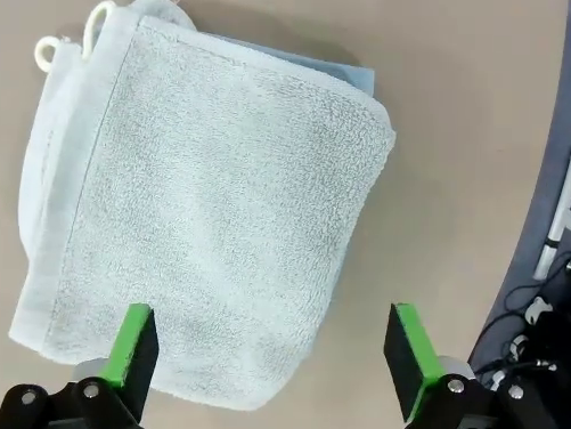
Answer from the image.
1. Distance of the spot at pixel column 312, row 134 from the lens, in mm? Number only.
212
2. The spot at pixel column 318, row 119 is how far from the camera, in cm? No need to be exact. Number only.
21
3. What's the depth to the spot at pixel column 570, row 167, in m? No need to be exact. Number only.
1.17
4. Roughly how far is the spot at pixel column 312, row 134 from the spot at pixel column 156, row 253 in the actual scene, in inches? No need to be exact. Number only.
4
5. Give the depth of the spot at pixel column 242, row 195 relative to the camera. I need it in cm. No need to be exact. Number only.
22
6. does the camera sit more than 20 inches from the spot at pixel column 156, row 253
Nope.
